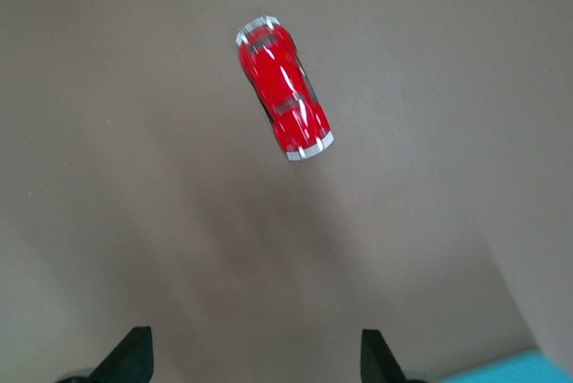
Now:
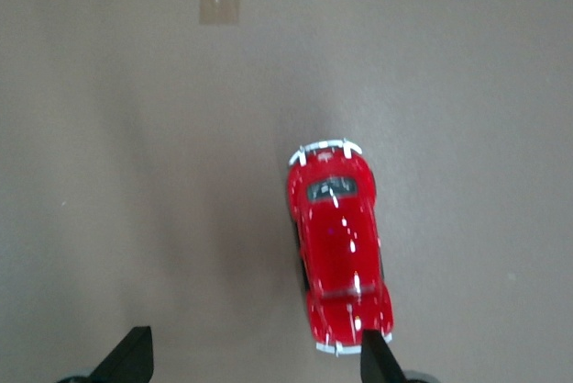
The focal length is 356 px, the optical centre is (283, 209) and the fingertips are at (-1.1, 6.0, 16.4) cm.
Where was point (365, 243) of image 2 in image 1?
[292, 71]
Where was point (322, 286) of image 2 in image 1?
[275, 107]
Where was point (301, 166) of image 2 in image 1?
[245, 44]
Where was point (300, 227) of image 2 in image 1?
[254, 81]
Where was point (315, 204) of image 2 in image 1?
[256, 57]
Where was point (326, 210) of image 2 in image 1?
[264, 58]
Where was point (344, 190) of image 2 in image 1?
[271, 43]
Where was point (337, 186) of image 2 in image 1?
[266, 42]
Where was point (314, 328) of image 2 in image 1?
[283, 147]
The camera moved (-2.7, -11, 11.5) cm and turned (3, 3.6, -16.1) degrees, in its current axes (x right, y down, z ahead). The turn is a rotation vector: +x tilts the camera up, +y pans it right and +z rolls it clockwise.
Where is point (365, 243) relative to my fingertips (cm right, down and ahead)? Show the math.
In image 1: (292, 71)
Lens distortion: small
Without the rotation = (292, 71) rotated by (-3, -3.6, 16.1) degrees = (305, 97)
Shift in y = 97 - 243 = -146 px
Pixels from centre = 97 - 209 = -112 px
Depth = (focal length · move down - pixels from centre · move ahead) / shift = (356 · (-11) - (-112) · 11.5) / (-146) = (-3916 - (-1288)) / (-146) = -2628 / (-146) = 18.0 cm
Right of the camera = (x - centre x) · depth / focal length = (365 - 283) · 18.0 / 356 = 4.1 cm
Down from the camera = (y - centre y) · depth / focal length = (243 - 209) · 18.0 / 356 = 1.7 cm
From the fingertips = (right, down, depth) - fingertips = (4.1, 1.7, 18.0) - (-1.1, 6.0, 16.4) = (5.2, -4.3, 1.6) cm
Between the fingers? no
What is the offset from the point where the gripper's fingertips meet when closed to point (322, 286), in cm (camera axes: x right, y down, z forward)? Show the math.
In image 1: (275, 107)
Lens distortion: small
Without the rotation = (275, 107) rotated by (-3, -3.6, 16.1) degrees = (279, 125)
Shift in y = 125 - 286 = -161 px
Pixels from centre = 125 - 209 = -84 px
Depth = (focal length · move down - pixels from centre · move ahead) / shift = (356 · (-11) - (-84) · 11.5) / (-161) = (-3916 - (-966)) / (-161) = -2950 / (-161) = 18.3 cm
Right of the camera = (x - centre x) · depth / focal length = (322 - 283) · 18.3 / 356 = 2.0 cm
Down from the camera = (y - centre y) · depth / focal length = (286 - 209) · 18.3 / 356 = 4.0 cm
From the fingertips = (right, down, depth) - fingertips = (2.0, 4.0, 18.3) - (-1.1, 6.0, 16.4) = (3.1, -2.0, 1.9) cm
Between the fingers? no
